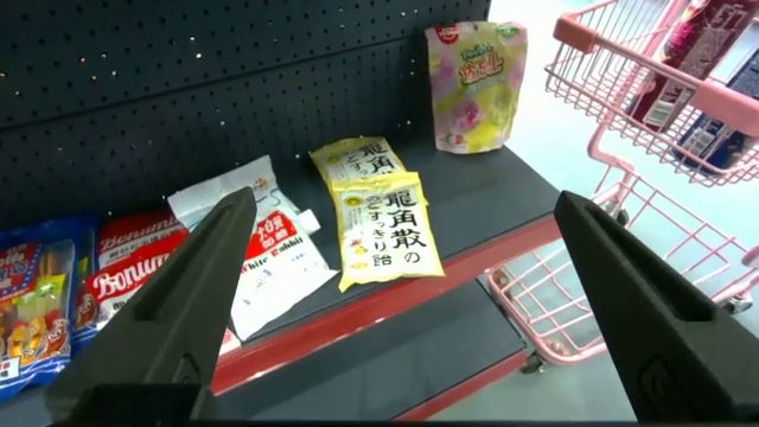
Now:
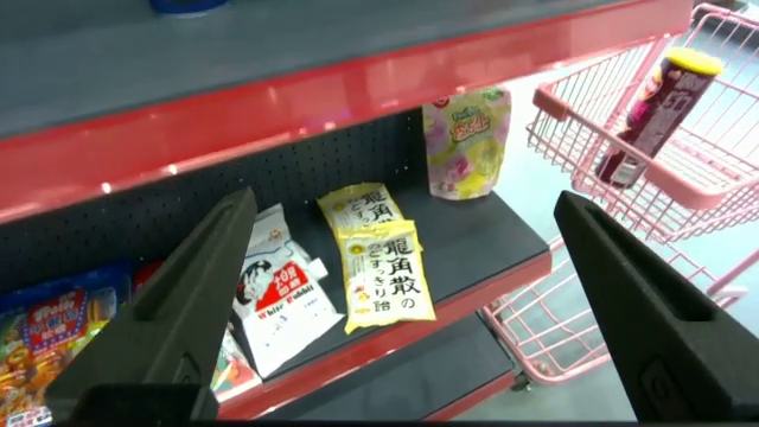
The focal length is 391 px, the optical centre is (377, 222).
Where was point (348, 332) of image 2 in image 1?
[342, 290]
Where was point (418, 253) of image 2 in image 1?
[422, 206]
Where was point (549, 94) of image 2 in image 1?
[573, 22]
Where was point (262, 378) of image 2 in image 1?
[241, 341]
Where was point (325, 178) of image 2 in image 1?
[319, 128]
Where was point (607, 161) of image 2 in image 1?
[640, 100]
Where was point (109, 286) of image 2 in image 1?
[68, 239]
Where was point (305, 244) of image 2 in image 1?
[295, 197]
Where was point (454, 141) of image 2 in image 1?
[464, 84]
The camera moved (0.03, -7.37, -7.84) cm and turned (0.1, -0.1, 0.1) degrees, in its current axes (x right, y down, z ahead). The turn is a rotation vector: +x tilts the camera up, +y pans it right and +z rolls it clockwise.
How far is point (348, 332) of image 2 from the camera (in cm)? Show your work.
In image 1: (342, 290)
Lens distortion: small
Without the rotation = (342, 290) rotated by (-0.1, 0.1, -0.1) degrees = (343, 291)
Shift in y = 291 - 332 = -41 px
Pixels from centre = 291 - 222 = 69 px
Depth = (focal length · move down - pixels from centre · move ahead) / shift = (391 · (-7.37) - 69 · (-7.84)) / (-41) = (-2881.67 - (-540.96)) / (-41) = -2340.71 / (-41) = 57.1 cm
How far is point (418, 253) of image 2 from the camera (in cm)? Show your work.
In image 1: (422, 206)
Lens distortion: small
Without the rotation = (422, 206) rotated by (-0.1, 0.1, -0.1) degrees = (423, 207)
Shift in y = 207 - 253 = -46 px
Pixels from centre = 207 - 222 = -15 px
Depth = (focal length · move down - pixels from centre · move ahead) / shift = (391 · (-7.37) - (-15) · (-7.84)) / (-46) = (-2881.67 - 117.6) / (-46) = -2999.27 / (-46) = 65.2 cm
